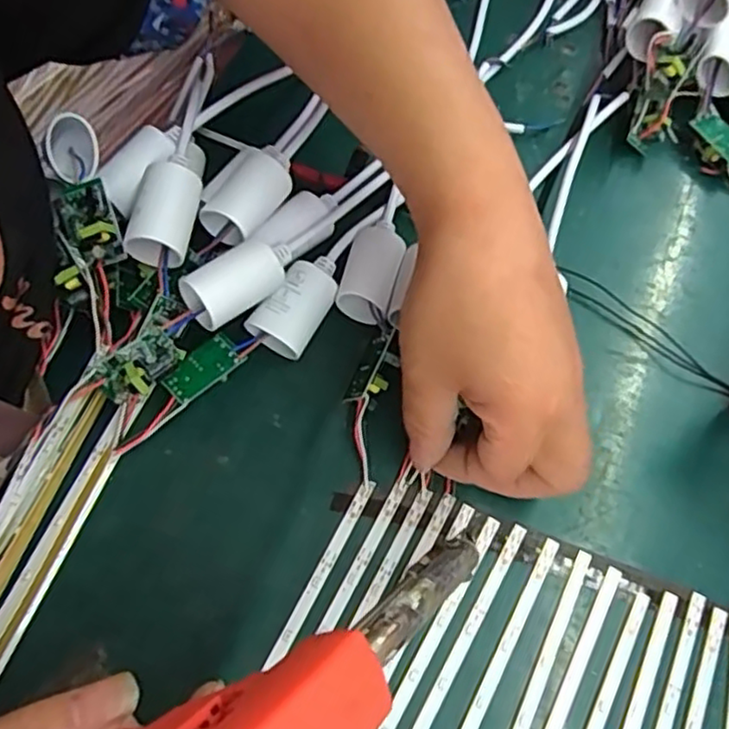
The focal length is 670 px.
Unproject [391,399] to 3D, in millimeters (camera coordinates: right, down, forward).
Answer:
(13, 17, 329)

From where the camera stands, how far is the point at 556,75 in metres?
0.434

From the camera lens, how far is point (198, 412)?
329 mm

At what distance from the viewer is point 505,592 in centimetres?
30.2

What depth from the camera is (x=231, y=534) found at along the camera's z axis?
0.308m

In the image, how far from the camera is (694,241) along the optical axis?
0.386m

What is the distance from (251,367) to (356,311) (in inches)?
2.40

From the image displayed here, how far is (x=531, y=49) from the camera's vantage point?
0.437m

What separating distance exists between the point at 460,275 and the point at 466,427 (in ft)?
0.289

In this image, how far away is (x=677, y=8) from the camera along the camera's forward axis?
1.280 ft

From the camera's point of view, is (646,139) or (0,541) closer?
(0,541)

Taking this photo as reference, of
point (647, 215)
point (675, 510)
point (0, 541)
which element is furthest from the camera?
point (647, 215)

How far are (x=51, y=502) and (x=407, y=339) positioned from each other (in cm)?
17.7

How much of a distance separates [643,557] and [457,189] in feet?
0.632

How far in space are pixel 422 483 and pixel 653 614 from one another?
118 mm

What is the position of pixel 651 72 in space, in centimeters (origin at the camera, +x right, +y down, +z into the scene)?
(16.3, -16.6, 38.2)

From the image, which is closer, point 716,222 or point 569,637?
point 569,637

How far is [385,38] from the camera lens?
0.260 meters

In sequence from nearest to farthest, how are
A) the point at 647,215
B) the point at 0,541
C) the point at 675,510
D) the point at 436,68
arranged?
the point at 436,68 < the point at 0,541 < the point at 675,510 < the point at 647,215

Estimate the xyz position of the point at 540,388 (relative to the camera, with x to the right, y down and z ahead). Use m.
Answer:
(0.066, 0.009, 0.254)

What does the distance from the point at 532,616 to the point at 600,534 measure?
5.2cm

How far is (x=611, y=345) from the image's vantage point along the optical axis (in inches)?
14.06

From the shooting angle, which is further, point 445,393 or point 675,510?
point 675,510
